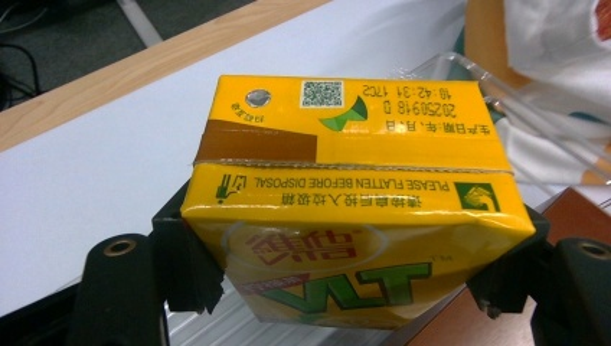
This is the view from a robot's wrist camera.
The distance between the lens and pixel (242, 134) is 7.3 centimetres.
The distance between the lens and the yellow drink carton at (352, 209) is 6.3 centimetres.
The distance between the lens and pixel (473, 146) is 7.1 centimetres.
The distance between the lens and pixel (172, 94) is 28.8 centimetres.
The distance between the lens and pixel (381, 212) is 6.3 centimetres.
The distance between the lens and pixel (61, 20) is 140.2 centimetres.
